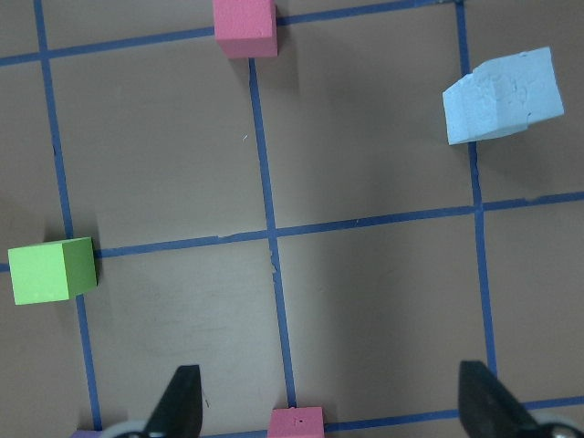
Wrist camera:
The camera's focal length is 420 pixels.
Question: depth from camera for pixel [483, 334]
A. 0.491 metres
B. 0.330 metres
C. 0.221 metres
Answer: A

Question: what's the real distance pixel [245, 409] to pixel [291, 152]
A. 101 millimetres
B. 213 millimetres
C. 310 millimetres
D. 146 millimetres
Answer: C

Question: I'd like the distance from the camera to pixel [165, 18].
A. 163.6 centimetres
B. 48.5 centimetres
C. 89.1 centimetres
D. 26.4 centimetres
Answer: B

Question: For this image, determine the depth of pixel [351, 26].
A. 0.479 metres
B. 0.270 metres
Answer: A

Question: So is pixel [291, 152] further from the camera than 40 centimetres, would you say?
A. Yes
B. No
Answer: A

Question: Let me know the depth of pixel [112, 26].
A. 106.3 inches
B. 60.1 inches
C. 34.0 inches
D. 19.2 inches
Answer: D

